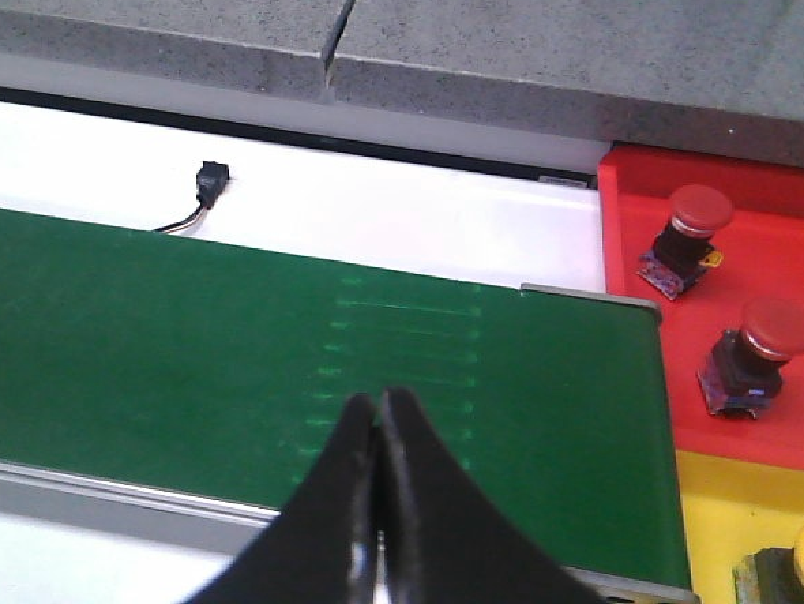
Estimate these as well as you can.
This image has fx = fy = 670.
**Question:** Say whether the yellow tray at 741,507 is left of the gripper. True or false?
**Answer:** False

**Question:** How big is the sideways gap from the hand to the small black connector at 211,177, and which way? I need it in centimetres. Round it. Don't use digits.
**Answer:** Left thirteen centimetres

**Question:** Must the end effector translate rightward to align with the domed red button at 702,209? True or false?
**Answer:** True

